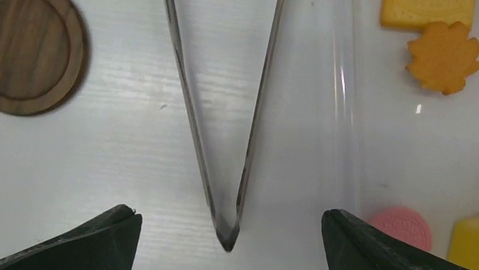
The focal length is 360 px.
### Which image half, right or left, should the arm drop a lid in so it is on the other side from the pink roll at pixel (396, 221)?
left

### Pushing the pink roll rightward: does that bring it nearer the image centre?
no

